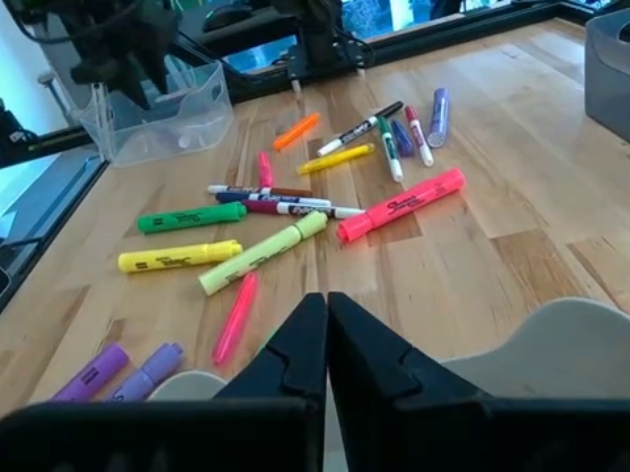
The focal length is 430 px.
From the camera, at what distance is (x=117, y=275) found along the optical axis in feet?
1.307

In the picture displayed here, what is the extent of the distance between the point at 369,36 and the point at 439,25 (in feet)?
0.405

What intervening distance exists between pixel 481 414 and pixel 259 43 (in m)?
1.083

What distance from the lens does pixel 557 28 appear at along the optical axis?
0.640 metres

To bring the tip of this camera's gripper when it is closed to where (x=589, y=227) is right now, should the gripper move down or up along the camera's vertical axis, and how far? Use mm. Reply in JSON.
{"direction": "up", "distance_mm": 25}

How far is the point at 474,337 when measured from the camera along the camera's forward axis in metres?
0.261

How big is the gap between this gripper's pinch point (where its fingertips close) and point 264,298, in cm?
22.5

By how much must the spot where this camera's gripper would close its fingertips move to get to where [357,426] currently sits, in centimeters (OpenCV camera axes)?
(0.4, 1.5, -3.5)

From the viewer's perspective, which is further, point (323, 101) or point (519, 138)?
point (323, 101)

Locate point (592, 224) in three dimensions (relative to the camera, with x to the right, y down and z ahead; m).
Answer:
(0.197, -0.008, 0.312)

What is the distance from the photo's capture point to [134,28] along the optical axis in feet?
1.662

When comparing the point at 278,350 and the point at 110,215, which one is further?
the point at 110,215

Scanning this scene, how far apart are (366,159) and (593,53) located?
0.221 meters

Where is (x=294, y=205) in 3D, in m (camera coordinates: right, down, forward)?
(-0.020, -0.029, 0.406)

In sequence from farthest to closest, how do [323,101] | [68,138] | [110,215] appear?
[68,138] → [323,101] → [110,215]

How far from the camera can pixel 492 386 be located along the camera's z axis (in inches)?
6.99

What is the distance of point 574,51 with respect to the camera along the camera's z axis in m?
0.560

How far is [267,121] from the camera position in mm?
624

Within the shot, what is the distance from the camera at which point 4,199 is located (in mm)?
3012

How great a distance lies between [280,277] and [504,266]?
0.165 m

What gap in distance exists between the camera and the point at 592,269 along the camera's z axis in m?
0.281

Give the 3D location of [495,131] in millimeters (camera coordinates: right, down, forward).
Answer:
(185, -107, 447)

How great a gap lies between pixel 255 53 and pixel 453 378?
1.061 m

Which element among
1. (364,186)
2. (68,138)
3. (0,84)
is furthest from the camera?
(0,84)

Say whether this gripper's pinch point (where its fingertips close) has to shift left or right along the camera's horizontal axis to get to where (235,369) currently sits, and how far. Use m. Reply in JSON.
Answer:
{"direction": "left", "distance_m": 0.057}

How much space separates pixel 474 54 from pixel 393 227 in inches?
16.29

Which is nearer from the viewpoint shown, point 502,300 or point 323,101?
point 502,300
